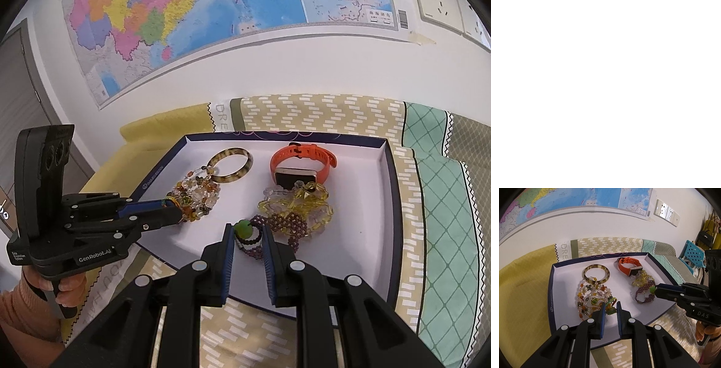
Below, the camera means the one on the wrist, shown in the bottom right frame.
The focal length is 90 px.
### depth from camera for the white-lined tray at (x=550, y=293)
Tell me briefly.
Along the camera's viewing axis, the white-lined tray at (x=550, y=293) is 5.0 in out.

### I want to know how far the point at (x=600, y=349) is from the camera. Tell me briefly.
The distance between the lens and the point at (x=600, y=349) is 4.1 in.

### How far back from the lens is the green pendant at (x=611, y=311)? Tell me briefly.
The camera is separated from the green pendant at (x=611, y=311) by 4.5 in.

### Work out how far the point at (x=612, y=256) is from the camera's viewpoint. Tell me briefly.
The camera is separated from the point at (x=612, y=256) by 8.8 in.

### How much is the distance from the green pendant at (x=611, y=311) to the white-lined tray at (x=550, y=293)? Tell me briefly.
Straight-line distance, the green pendant at (x=611, y=311) to the white-lined tray at (x=550, y=293): 4.5 in.

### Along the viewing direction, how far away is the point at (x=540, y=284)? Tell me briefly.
The depth of the point at (x=540, y=284) is 6.3 in.

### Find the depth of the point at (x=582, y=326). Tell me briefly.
In camera coordinates, the point at (x=582, y=326) has a depth of 2.8 in.

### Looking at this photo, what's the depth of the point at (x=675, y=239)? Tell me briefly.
The point at (x=675, y=239) sits 16.4 in from the camera.

